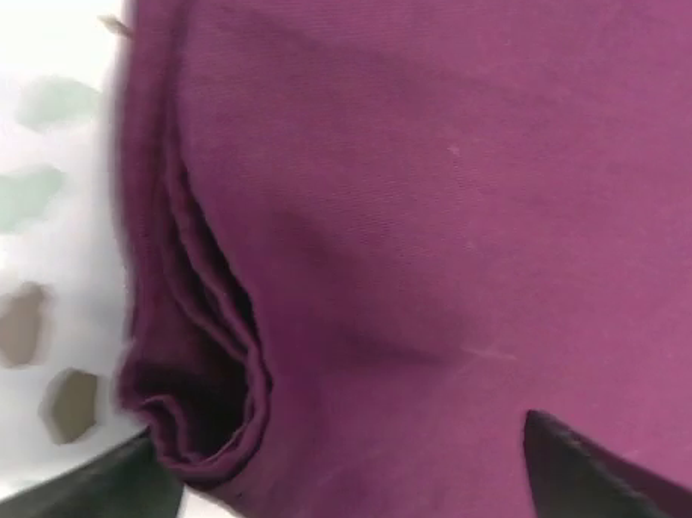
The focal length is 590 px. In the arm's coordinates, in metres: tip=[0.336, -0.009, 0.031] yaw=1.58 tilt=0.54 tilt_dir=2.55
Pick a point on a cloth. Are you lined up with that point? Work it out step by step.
Cloth: pixel (438, 197)
Spot straight below the gripper: (340, 388)
Gap right in the image ≈ 0.026 m
Gap up in the image ≈ 0.051 m
Image right, in the arm's axes = (cos(yaw), sin(yaw)) = (cos(1.58), sin(1.58)) = (-0.009, 1.000)
Image up, in the arm's axes = (-sin(yaw), cos(yaw)) = (-1.000, -0.009)
Move = gap right × image right + gap up × image up = 0.026 × (-0.009, 1.000) + 0.051 × (-1.000, -0.009) = (-0.051, 0.026) m
Target = tip + move = (0.336, -0.009) + (-0.051, 0.026) = (0.285, 0.017) m
Distance to move = √((-0.051)² + 0.026²) = 0.057 m
Lined up (within 0.02 m)? 0.057 ≥ 0.02, so no
